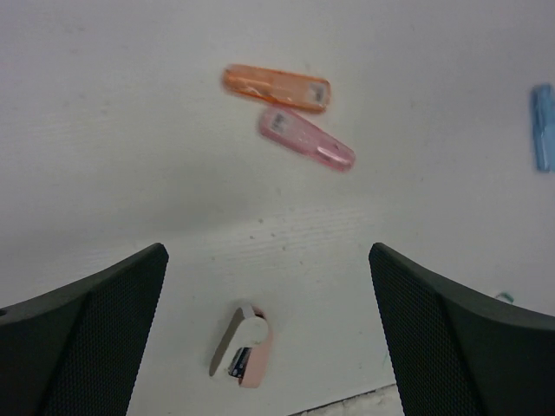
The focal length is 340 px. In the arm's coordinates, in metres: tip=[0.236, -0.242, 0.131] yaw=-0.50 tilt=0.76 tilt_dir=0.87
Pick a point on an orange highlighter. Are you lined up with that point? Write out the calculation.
Orange highlighter: pixel (276, 89)
Spot straight below the gripper: (241, 224)
Error right in the picture ≈ 0.025 m
Error up in the picture ≈ 0.104 m
Picture right, in the arm's axes = (cos(yaw), sin(yaw)) = (cos(-0.50), sin(-0.50)) = (0.878, -0.479)
Picture up, in the arm's axes = (-sin(yaw), cos(yaw)) = (0.479, 0.878)
Move = error right × picture right + error up × picture up = 0.025 × (0.878, -0.479) + 0.104 × (0.479, 0.878) = (0.072, 0.079) m
New position = tip + move = (0.236, -0.242) + (0.072, 0.079) = (0.308, -0.163) m
Distance to move = √(0.072² + 0.079²) = 0.107 m
Lined up (within 0.02 m)? 0.107 ≥ 0.02, so no
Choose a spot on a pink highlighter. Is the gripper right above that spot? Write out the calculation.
Pink highlighter: pixel (305, 139)
Spot straight below the gripper: (241, 224)
Error right in the picture ≈ 0.050 m
Error up in the picture ≈ 0.067 m
Picture right, in the arm's axes = (cos(yaw), sin(yaw)) = (cos(-0.50), sin(-0.50)) = (0.878, -0.479)
Picture up, in the arm's axes = (-sin(yaw), cos(yaw)) = (0.479, 0.878)
Move = error right × picture right + error up × picture up = 0.050 × (0.878, -0.479) + 0.067 × (0.479, 0.878) = (0.076, 0.035) m
New position = tip + move = (0.236, -0.242) + (0.076, 0.035) = (0.312, -0.207) m
Distance to move = √(0.076² + 0.035²) = 0.084 m
Lined up (within 0.02 m)? 0.084 ≥ 0.02, so no
